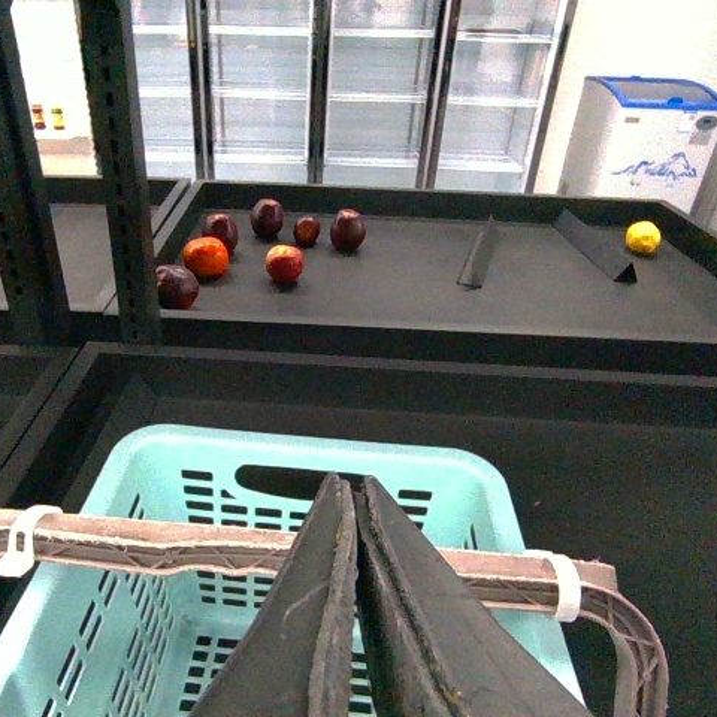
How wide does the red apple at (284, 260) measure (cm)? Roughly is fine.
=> Somewhere near 7 centimeters.
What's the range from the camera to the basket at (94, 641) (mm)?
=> It's roughly 367 millimeters from the lens.
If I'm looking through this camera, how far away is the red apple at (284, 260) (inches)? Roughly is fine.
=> It's about 47 inches away.
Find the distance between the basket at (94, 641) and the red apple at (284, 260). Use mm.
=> It's about 910 millimeters.
